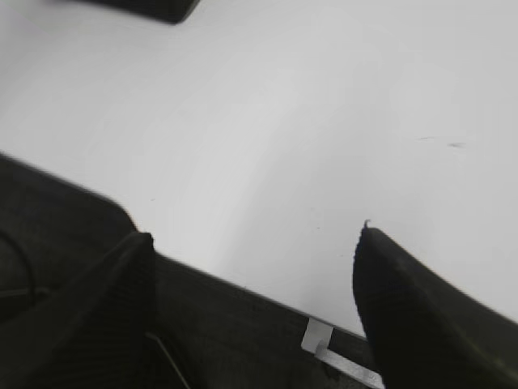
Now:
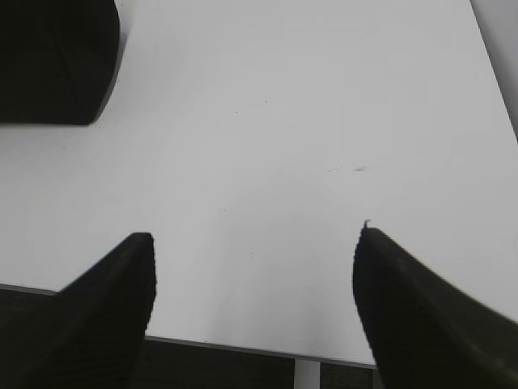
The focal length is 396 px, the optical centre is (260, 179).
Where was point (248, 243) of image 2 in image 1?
[311, 195]
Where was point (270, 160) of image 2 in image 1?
[357, 110]
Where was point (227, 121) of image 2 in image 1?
[321, 54]
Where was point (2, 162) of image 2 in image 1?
[83, 45]
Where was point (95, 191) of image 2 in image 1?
[168, 99]
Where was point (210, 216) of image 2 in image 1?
[278, 156]
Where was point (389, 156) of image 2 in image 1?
[495, 139]
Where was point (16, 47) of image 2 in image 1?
out of view
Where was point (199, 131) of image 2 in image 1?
[288, 59]
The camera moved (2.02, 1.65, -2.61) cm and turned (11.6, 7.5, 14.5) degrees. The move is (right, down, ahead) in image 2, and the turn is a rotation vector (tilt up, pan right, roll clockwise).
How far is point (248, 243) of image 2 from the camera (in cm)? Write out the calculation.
In image 1: (311, 195)
Lens distortion: small
Without the rotation = (311, 195) rotated by (-11.6, -7.5, -14.5) degrees = (273, 269)
Disparity in y = 269 − 243 = 26 px
Pixels from centre = 269 − 179 = 90 px
Depth = (focal length × move down − pixels from centre × move ahead) ÷ disparity = (396 × 1.65 − 90 × (-2.61)) ÷ 26 = (653.4 − (-234.9)) ÷ 26 = 888.3 ÷ 26 = 34.2 cm
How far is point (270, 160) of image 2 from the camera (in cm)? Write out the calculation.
In image 1: (357, 110)
Lens distortion: small
Without the rotation = (357, 110) rotated by (-11.6, -7.5, -14.5) degrees = (293, 176)
Disparity in x = 293 − 270 = 23 px
Pixels from centre = 293 − 260 = 33 px
Depth = (focal length × move right − pixels from centre × move ahead) ÷ disparity = (396 × 2.02 − 33 × (-2.61)) ÷ 23 = (799.92 − (-86.13)) ÷ 23 = 886.05 ÷ 23 = 38.5 cm
